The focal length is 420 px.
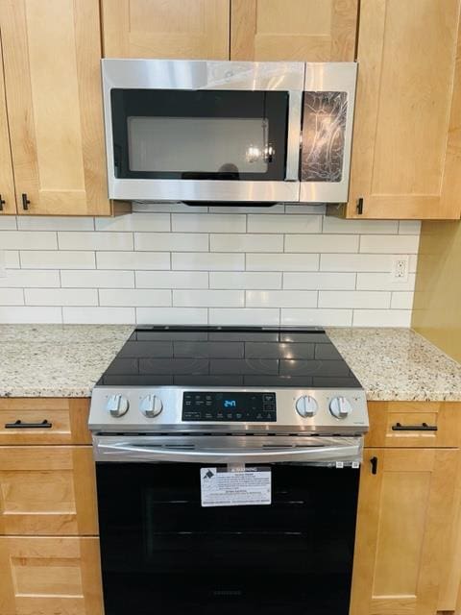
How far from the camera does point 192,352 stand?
1570 mm

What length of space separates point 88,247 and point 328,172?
3.42 feet

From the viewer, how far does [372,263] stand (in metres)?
1.82

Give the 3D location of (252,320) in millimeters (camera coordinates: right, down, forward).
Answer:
(97, 58, 1877)

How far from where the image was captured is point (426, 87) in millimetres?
1382

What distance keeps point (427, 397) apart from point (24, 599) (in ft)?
4.88

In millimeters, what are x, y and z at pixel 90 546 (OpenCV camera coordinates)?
(-457, 780, 1364)

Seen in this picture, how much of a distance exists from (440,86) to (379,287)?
2.60 feet

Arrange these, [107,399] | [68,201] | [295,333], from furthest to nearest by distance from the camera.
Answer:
1. [295,333]
2. [68,201]
3. [107,399]

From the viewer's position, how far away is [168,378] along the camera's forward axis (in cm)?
132

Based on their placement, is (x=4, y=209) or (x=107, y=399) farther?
(x=4, y=209)

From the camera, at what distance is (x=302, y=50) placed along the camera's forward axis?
135cm

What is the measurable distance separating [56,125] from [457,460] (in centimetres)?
171

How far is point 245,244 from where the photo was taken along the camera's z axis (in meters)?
1.80

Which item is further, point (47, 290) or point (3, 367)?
point (47, 290)

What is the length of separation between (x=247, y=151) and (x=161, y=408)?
0.86 meters

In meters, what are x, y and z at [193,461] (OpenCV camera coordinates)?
(-0.11, 0.45, 1.22)

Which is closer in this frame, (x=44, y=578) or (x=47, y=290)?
(x=44, y=578)

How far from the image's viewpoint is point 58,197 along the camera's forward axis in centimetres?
145

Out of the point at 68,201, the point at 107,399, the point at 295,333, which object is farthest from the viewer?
the point at 295,333

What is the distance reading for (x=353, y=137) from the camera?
141cm

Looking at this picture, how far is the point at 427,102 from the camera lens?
1391 millimetres

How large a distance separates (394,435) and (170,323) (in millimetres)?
1026
